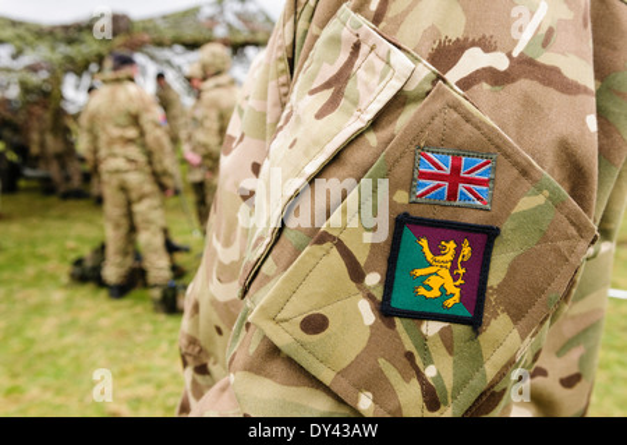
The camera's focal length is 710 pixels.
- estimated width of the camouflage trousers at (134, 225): 0.4 metres
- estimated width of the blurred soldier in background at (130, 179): 0.5 metres
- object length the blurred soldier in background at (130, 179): 1.8 metres
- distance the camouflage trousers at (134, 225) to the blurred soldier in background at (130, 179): 0.4 metres
